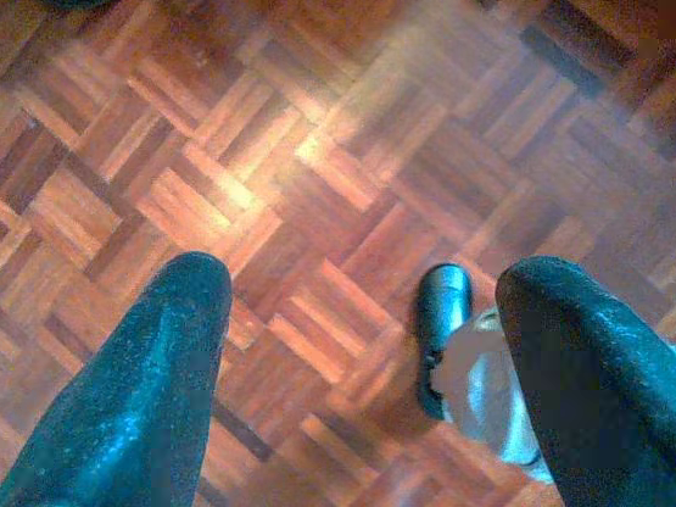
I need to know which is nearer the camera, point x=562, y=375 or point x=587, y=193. point x=562, y=375
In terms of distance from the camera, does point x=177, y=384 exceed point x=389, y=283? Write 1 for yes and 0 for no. 0
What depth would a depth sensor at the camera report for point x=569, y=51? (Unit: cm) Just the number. 64
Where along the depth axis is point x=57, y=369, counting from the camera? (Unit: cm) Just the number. 70
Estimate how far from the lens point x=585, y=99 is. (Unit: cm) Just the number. 65
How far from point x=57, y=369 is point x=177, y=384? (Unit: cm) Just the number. 76
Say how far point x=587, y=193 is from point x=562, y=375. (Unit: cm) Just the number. 65
